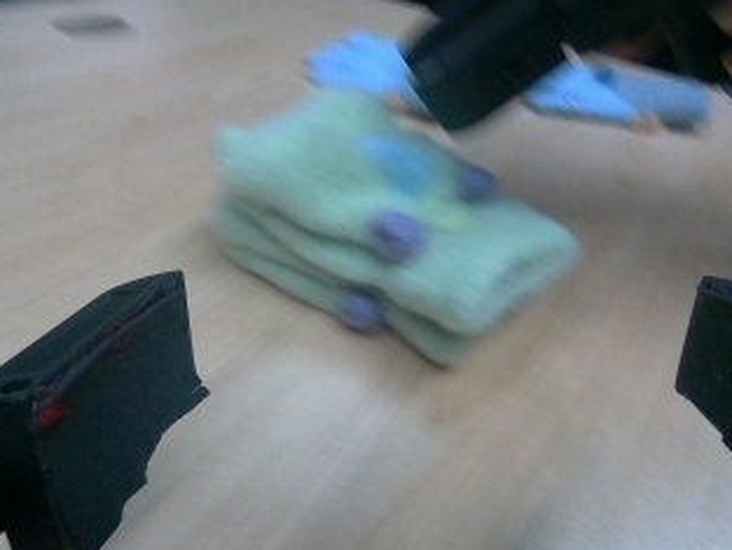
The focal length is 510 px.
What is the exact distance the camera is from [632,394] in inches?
6.03

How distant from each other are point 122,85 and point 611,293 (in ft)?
0.97

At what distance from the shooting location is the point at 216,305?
0.17 metres

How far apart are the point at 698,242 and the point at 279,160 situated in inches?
7.20

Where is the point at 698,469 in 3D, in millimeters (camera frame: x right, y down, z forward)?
(92, 54, 135)

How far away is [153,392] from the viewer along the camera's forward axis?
7.9 centimetres

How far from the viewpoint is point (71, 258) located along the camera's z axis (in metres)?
0.19

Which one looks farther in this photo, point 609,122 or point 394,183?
point 609,122

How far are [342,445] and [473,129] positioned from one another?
9.9 cm

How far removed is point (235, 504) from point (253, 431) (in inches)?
0.79

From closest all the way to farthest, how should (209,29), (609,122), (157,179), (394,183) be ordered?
(394,183) < (157,179) < (609,122) < (209,29)

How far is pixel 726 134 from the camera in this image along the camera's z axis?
30.7 centimetres

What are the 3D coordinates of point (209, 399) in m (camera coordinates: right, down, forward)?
(-0.045, 0.036, 0.147)

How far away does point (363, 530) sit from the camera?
12.1 cm

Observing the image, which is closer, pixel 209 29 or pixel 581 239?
pixel 581 239

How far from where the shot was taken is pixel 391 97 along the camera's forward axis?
0.975 feet

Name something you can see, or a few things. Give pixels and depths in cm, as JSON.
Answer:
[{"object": "green glove", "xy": [384, 230], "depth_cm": 14.9}]

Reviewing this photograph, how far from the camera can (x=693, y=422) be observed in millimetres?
146
